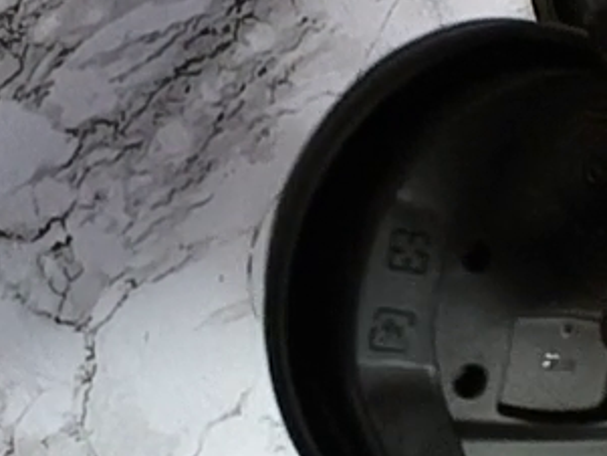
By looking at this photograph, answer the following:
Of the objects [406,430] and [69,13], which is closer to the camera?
[406,430]

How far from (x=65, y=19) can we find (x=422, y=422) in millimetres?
163

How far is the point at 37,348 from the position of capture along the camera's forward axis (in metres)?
0.192

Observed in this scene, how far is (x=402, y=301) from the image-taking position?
9.5 centimetres

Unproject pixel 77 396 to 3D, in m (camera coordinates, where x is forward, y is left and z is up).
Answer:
(0.195, 0.068, -0.051)

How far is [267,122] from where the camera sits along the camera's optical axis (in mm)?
207

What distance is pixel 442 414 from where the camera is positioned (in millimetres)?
95

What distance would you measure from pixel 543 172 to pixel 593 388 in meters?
0.034

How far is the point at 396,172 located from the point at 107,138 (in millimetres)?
126

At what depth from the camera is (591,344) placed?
96mm

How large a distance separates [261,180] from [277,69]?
35 millimetres

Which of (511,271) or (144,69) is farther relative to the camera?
(144,69)

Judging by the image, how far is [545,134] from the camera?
95mm

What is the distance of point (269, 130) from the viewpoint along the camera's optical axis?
207 millimetres

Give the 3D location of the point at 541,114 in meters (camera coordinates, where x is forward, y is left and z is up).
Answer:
(0.095, -0.035, 0.017)

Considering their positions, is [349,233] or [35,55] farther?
[35,55]

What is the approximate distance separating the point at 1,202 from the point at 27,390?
2.23 inches

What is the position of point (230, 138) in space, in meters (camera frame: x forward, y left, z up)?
(0.204, 0.022, 0.027)

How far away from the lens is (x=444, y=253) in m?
0.095

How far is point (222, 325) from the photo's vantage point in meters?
0.204

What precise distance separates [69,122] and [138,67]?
0.027 meters
